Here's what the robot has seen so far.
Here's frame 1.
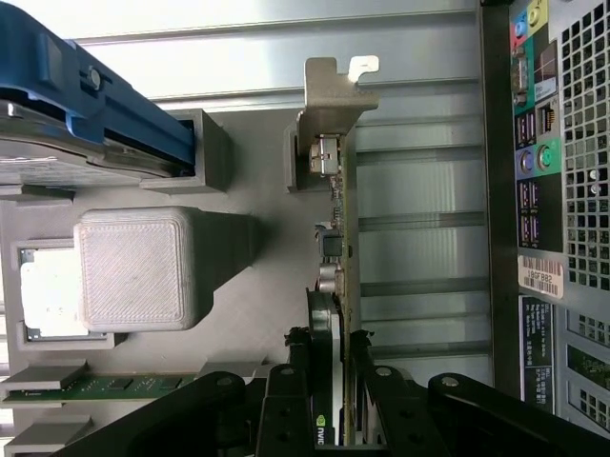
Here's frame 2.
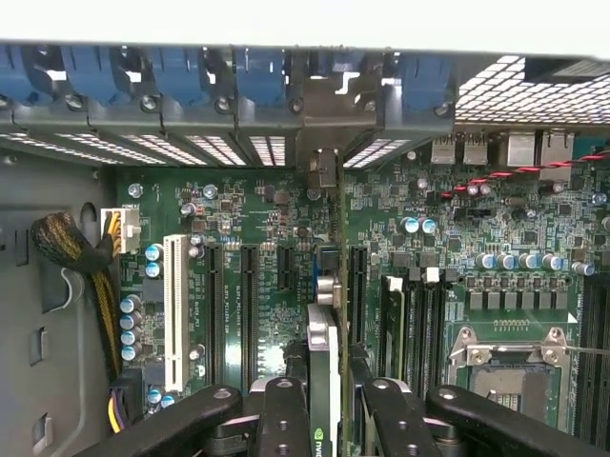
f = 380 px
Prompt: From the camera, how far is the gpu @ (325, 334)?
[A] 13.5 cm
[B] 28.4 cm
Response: A

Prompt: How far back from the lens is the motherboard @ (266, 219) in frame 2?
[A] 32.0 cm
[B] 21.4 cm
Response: B

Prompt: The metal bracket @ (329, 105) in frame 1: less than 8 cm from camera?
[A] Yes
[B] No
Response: B

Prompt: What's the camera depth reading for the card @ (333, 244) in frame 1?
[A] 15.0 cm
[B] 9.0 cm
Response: A

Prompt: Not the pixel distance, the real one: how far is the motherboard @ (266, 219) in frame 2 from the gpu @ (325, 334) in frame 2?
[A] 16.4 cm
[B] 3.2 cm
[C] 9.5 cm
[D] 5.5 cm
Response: C

